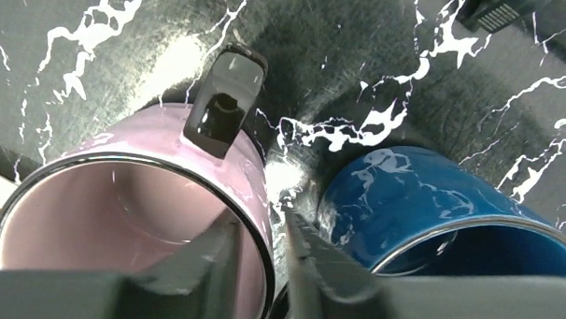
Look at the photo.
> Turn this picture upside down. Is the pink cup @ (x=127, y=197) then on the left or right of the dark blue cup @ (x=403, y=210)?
right
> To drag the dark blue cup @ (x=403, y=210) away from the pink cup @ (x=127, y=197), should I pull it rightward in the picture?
yes
